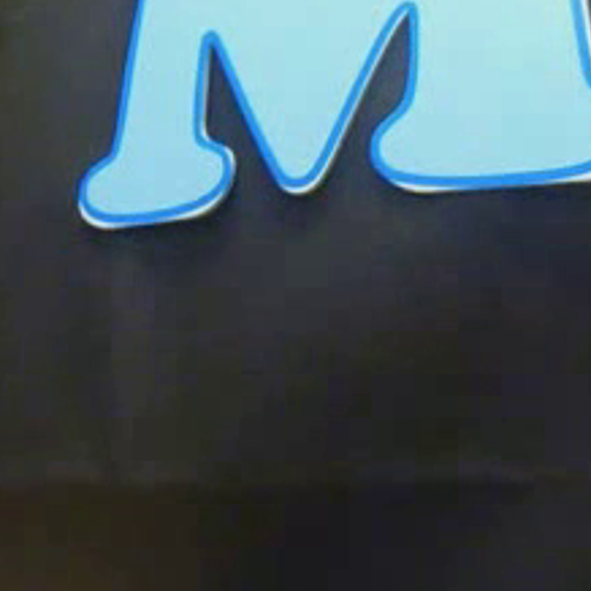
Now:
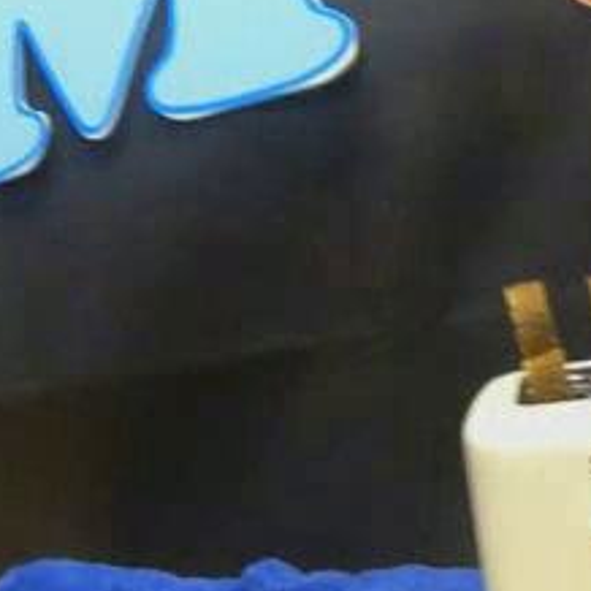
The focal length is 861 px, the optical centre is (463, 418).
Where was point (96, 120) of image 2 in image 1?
[299, 171]
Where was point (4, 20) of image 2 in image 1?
[189, 29]
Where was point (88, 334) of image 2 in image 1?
[250, 420]
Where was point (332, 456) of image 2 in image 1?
out of view
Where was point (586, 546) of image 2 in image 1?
out of view
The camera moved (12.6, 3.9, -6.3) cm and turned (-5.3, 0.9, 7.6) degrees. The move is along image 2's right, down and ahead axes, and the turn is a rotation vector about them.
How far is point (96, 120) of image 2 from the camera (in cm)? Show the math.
Match in image 1: (299, 171)
Lens distortion: too large to triangulate
Depth ≈ 52.7 cm
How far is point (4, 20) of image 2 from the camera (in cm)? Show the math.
Match in image 1: (189, 29)
Lens distortion: too large to triangulate
Depth ≈ 53.1 cm
